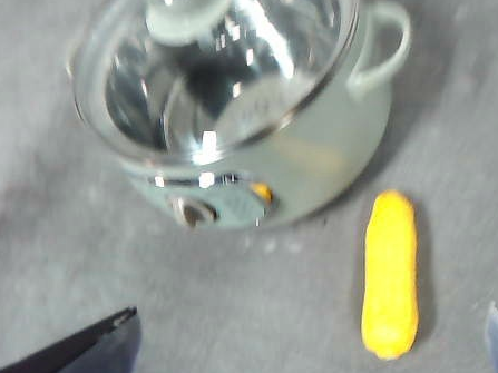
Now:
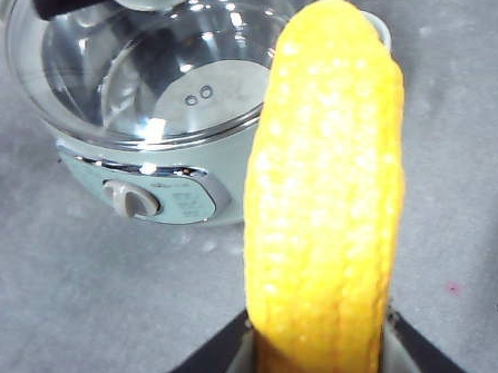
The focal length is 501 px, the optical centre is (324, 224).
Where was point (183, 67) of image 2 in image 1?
[233, 86]
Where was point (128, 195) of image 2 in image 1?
[186, 207]
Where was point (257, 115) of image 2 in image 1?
[292, 115]
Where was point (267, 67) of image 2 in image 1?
[309, 73]
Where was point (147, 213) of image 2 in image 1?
[206, 221]
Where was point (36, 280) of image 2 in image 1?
[126, 293]
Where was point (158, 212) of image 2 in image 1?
[216, 219]
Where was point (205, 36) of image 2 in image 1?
[249, 54]
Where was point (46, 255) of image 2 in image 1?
[132, 270]
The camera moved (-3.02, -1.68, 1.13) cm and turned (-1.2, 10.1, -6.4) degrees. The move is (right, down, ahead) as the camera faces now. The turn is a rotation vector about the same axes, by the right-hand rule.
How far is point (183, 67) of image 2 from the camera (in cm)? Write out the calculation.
In image 1: (233, 86)
Lens distortion: small
With the camera's turn undone = (233, 86) rotated by (1.2, -10.1, 6.4) degrees = (155, 53)
Shift in x = 155 - 183 = -28 px
Pixels from centre = 155 - 324 = -169 px
Depth = (focal length × move right - pixels from centre × move ahead) / shift = (501 × (-3.02) - (-169) × 1.13) / (-28) = (-1513.02 - (-190.97)) / (-28) = -1322.05 / (-28) = 47.2 cm
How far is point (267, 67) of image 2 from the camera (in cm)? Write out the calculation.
In image 1: (309, 73)
Lens distortion: small
With the camera's turn undone = (309, 73) rotated by (1.2, -10.1, 6.4) degrees = (237, 53)
Shift in x = 237 - 267 = -30 px
Pixels from centre = 237 - 324 = -87 px
Depth = (focal length × move right - pixels from centre × move ahead) / shift = (501 × (-3.02) - (-87) × 1.13) / (-30) = (-1513.02 - (-98.31)) / (-30) = -1414.71 / (-30) = 47.2 cm
